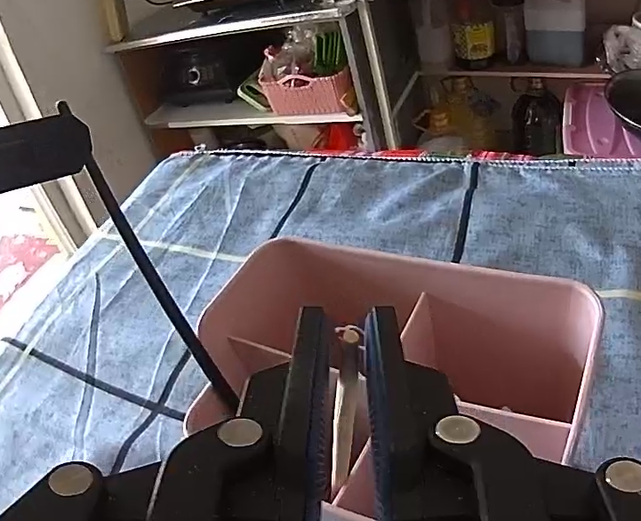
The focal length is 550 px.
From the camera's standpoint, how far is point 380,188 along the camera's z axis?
19.10 inches

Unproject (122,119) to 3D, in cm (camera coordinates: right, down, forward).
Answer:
(-56.1, -38.2, 143.1)

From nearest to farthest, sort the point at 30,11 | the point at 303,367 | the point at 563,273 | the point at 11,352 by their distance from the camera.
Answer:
the point at 303,367
the point at 563,273
the point at 11,352
the point at 30,11

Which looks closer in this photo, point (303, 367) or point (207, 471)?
point (207, 471)

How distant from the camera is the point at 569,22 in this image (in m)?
1.151

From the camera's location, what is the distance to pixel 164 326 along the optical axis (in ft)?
1.368

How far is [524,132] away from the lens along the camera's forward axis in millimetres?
1439

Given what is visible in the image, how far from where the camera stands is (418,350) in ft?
0.711

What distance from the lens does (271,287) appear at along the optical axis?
0.240m

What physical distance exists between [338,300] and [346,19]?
0.971 m

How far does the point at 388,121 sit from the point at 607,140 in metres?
0.513

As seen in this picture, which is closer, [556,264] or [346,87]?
[556,264]

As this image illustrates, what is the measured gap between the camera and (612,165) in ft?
1.379

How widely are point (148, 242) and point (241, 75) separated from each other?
3.318 feet

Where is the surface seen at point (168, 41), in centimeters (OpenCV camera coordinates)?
(-38.1, -53.0, 123.7)

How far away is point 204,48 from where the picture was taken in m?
1.388

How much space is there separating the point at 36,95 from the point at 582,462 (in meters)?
1.354

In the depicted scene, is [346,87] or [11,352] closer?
[11,352]

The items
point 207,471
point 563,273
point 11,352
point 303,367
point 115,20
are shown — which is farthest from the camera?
point 115,20

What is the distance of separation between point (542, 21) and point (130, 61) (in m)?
1.112

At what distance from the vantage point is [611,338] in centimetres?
30.8

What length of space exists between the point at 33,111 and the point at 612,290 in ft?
4.367

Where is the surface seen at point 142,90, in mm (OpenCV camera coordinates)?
(-515, -475, 1457)
